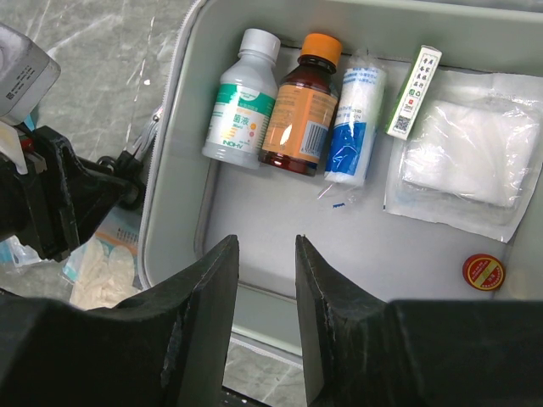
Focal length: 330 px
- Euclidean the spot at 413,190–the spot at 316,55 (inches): 4.6
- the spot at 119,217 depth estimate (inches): 12.6
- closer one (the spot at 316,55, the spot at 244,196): spot at 316,55
